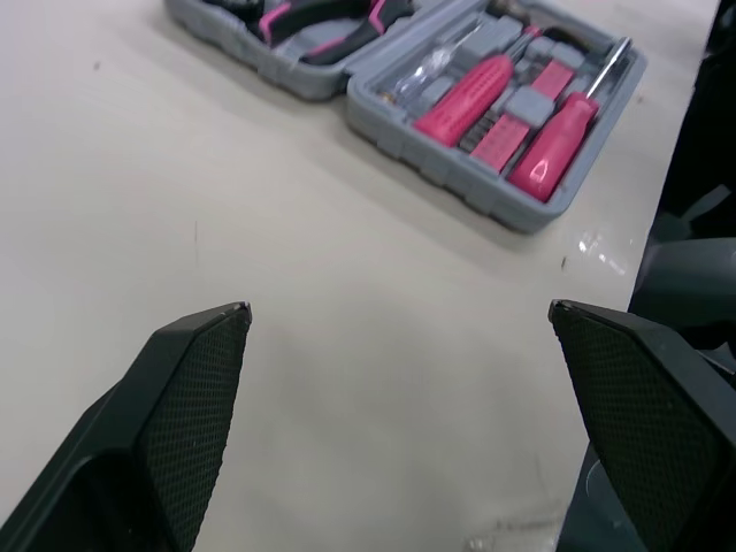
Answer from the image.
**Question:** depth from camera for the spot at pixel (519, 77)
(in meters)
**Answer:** Its depth is about 0.264 meters.

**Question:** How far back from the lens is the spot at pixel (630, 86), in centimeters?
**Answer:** 27.5 centimeters, roughly.

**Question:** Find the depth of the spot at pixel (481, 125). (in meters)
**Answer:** 0.228 meters from the camera.

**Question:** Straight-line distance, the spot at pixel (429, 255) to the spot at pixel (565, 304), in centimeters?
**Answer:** The distance is about 9.0 centimeters.

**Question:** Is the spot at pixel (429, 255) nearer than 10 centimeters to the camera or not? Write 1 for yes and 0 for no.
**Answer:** 0

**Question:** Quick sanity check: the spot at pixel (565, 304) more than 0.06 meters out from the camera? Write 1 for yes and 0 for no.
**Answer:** 1

